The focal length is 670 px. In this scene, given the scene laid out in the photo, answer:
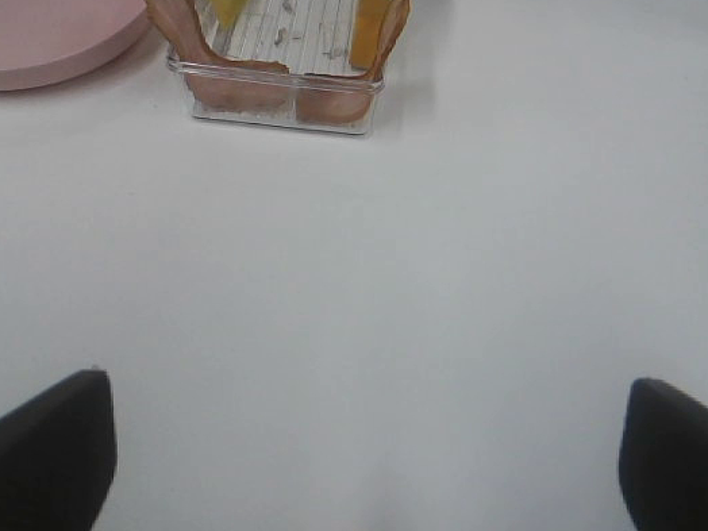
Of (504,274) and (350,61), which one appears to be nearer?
(504,274)

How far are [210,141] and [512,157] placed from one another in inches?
7.72

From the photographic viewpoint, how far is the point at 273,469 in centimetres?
32.2

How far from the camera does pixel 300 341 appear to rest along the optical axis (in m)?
0.358

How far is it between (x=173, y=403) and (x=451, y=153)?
0.231 metres

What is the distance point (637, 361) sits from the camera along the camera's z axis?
36.3cm

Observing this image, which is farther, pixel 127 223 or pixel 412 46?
pixel 412 46

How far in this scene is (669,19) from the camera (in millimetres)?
530

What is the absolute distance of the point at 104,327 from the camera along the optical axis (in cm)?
35.7

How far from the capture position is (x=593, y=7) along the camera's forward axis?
532 mm

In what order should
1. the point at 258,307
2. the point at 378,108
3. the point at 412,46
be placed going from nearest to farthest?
the point at 258,307
the point at 378,108
the point at 412,46

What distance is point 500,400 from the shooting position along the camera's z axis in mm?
347

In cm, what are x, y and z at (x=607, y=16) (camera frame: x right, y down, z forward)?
(20.0, -19.6, 52.7)

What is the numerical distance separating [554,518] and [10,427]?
27.9cm

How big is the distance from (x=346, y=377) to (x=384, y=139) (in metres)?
0.170

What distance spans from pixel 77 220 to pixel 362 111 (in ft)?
0.600

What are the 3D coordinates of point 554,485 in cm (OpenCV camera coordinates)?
(9.6, 10.5, 32.4)

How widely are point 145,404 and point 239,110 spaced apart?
19.9 cm

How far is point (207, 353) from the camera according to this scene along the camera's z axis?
352 mm

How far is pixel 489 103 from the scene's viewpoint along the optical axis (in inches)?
18.34

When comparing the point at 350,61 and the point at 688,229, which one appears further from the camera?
the point at 350,61

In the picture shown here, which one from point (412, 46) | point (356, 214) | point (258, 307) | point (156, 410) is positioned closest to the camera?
point (156, 410)

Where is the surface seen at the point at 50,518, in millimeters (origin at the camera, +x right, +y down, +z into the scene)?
(-43, 36, 99)
